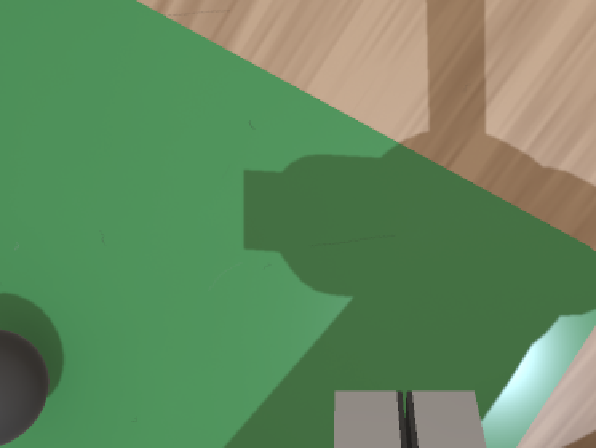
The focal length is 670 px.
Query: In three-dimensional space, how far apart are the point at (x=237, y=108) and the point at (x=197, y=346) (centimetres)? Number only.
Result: 8
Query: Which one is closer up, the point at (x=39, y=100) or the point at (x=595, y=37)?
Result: point at (x=595, y=37)
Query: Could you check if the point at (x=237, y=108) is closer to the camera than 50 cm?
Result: yes
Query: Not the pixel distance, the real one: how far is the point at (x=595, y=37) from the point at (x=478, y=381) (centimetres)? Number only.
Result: 11
